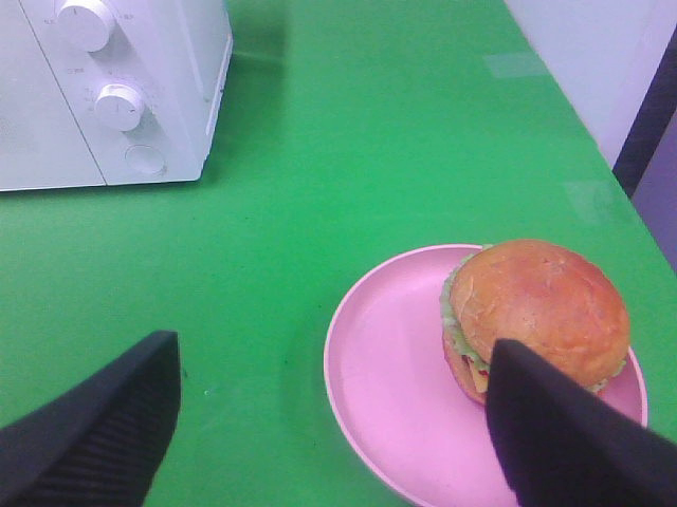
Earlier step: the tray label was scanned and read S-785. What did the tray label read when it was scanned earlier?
The tray label read S-785.

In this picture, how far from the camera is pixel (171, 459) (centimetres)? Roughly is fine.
I'd say 36 cm.

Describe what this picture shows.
A burger sits on a pink plate on a green surface, with a white object bearing round knobs behind it and two dark gripper fingers in the foreground.

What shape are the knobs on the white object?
The knobs are round.

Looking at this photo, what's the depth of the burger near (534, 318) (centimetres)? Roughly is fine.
It's about 31 cm away.

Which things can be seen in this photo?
Burger, pink plate, white object with round knobs, green surface, gripper fingers

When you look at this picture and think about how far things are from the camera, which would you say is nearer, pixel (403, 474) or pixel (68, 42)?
Pixel (403, 474) is closer to the camera.

